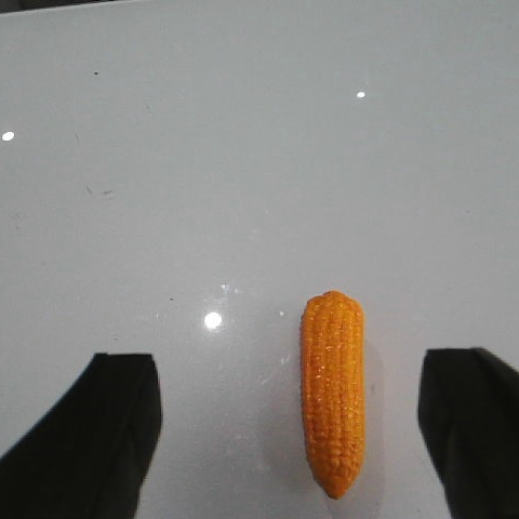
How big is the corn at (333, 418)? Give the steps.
Actual size ~ 13.6 cm
Endpoints: (331, 291), (335, 497)
Apparent size = sqrt((335 - 331)**2 + (497 - 291)**2) = 206 px
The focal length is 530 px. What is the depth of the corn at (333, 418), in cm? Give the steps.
Distance from the camera = focal length * actual size / apparent size = 530 * 13.6 / 206 = 35.0 cm
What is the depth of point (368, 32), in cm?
65.8
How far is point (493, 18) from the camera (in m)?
0.641
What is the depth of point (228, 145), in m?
0.564
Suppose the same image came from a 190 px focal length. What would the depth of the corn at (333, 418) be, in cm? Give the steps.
Distance from the camera = focal length * actual size / apparent size = 190 * 13.6 / 206 = 12.5 cm
